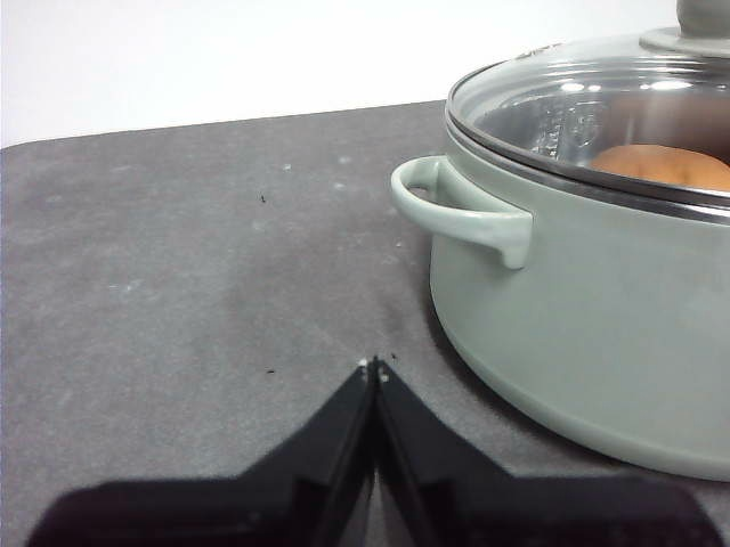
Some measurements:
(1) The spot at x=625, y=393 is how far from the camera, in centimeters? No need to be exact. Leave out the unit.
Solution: 21
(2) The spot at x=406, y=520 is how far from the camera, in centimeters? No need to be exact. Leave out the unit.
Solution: 8
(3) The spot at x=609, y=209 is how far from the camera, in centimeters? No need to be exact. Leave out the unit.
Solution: 18
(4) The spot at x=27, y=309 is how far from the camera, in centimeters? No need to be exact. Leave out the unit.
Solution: 37
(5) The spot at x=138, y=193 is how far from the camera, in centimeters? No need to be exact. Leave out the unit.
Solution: 53
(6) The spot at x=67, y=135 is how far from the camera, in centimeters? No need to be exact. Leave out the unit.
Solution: 70
